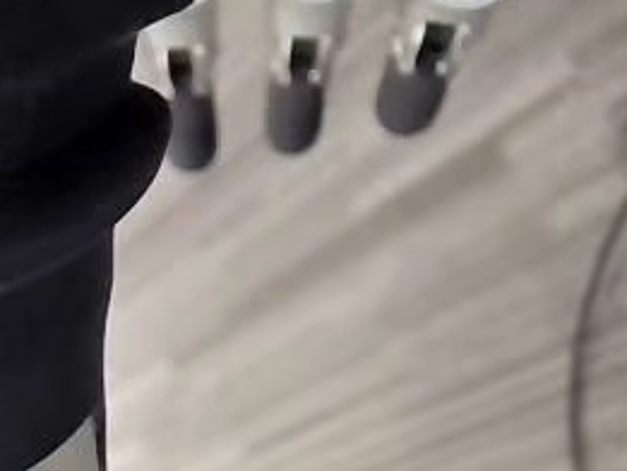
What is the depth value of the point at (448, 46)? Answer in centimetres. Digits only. 19.7
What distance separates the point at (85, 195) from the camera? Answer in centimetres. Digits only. 6.1
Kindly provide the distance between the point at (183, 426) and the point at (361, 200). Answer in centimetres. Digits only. 33.6
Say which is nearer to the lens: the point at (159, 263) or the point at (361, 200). point at (361, 200)
